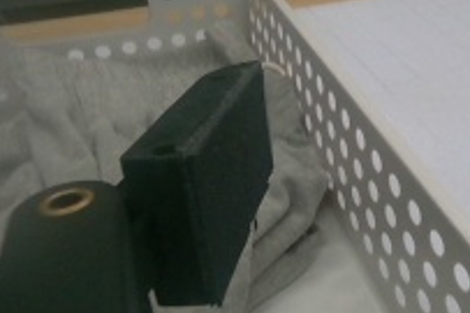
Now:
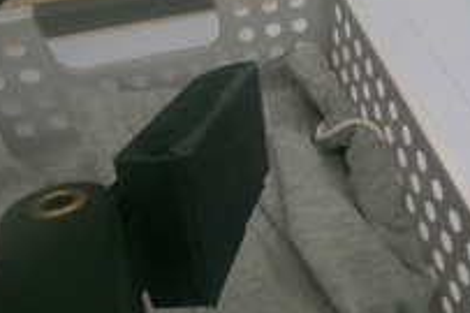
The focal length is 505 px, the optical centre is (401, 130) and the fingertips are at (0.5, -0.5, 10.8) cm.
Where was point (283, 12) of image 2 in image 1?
out of view
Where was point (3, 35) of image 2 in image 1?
out of view
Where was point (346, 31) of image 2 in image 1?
[262, 10]
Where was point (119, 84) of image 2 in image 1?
[57, 57]
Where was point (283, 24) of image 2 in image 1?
[206, 6]
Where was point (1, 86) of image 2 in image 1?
out of view
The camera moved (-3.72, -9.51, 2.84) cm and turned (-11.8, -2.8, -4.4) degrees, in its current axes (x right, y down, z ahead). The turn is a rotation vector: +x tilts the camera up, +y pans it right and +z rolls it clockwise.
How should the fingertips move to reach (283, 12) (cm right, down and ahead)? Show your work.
Same point in image 1: out of view, so can't triangulate
Estimated depth ≈ 27.3 cm
Right of the camera = (x - centre x) × depth / focal length = (283 - 401) × 27.3 / 505 = -6.4 cm
Down from the camera = (y - centre y) × depth / focal length = (12 - 130) × 27.3 / 505 = -6.4 cm
Offset = (right, down, depth) - fingertips = (-6.4, -6.4, 27.3) - (0.5, -0.5, 10.8) = (-6.9, -5.9, 16.5) cm
If I closed now, would that point be between the fingertips? no
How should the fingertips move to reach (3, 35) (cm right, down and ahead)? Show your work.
Same point in image 1: out of view, so can't triangulate
Estimated depth ≈ 22.4 cm
Right of the camera ≈ -17.9 cm
Down from the camera ≈ -4.3 cm
Offset = (right, down, depth) - fingertips = (-17.9, -4.3, 22.4) - (0.5, -0.5, 10.8) = (-18.4, -3.8, 11.6) cm
If I closed now, would that point be between the fingertips? no
